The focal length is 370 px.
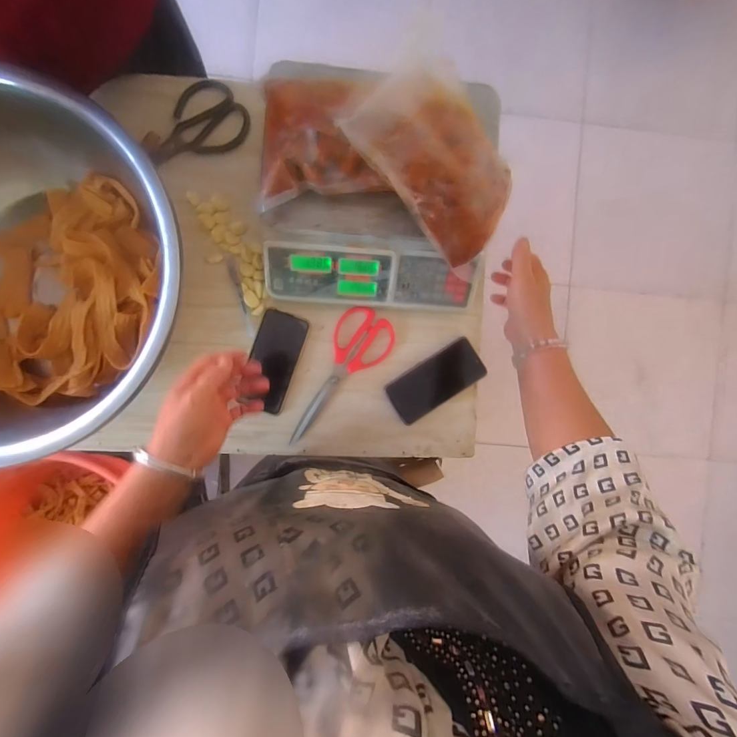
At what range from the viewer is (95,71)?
0.466m

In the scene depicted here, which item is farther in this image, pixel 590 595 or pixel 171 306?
pixel 171 306

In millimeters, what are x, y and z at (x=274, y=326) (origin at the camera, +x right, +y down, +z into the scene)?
(-186, -84, 733)

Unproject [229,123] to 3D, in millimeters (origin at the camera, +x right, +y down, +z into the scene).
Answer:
(-229, -401, 596)

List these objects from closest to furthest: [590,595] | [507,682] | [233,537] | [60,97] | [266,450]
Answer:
1. [507,682]
2. [233,537]
3. [590,595]
4. [60,97]
5. [266,450]

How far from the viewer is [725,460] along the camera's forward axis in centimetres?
161.8

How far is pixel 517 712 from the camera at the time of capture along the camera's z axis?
0.561 ft

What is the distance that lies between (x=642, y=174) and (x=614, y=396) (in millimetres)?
910

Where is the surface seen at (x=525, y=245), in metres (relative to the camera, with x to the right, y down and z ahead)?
(0.189, -0.150, 0.452)

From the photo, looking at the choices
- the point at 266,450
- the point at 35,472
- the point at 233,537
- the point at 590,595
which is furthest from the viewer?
the point at 35,472

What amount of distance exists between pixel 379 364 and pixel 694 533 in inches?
74.79

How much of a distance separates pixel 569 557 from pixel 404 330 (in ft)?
1.280

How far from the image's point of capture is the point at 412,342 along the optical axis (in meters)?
0.628

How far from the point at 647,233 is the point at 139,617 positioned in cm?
191.3

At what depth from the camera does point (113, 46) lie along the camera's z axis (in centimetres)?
47.6

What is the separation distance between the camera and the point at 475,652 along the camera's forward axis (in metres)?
0.186

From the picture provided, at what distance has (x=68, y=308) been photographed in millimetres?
565

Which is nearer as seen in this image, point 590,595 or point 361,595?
point 361,595

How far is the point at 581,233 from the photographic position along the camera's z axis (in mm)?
1489

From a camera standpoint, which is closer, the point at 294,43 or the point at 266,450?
the point at 266,450

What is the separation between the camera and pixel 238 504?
29.3 centimetres

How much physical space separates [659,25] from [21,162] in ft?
7.198

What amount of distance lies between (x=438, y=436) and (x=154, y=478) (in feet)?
1.429
